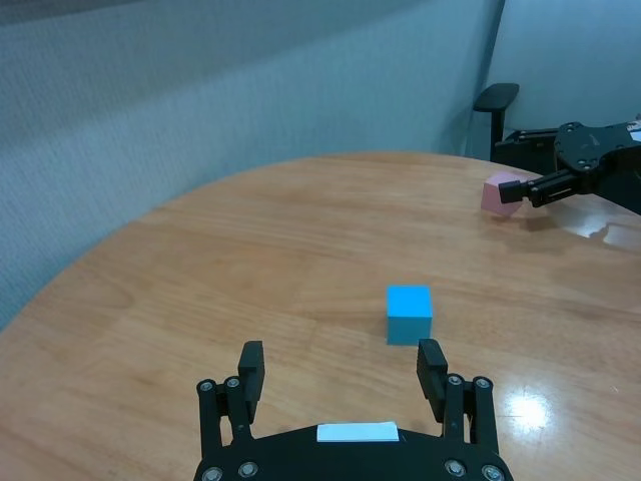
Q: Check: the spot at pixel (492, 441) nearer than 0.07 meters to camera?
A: Nope.
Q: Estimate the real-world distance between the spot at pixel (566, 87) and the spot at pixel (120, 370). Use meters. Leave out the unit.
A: 1.307
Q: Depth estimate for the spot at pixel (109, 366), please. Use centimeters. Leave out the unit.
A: 29.4
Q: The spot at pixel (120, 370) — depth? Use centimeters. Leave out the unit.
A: 29.0
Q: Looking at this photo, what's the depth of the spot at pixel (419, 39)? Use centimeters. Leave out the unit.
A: 86.3
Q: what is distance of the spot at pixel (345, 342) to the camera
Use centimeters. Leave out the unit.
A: 28.9
